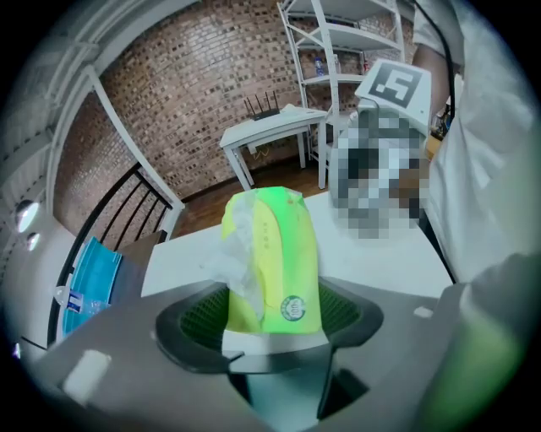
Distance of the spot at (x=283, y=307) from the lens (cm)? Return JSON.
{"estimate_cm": 9}
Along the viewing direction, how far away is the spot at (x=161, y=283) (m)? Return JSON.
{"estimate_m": 0.21}
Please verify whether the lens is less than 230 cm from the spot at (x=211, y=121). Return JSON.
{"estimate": true}
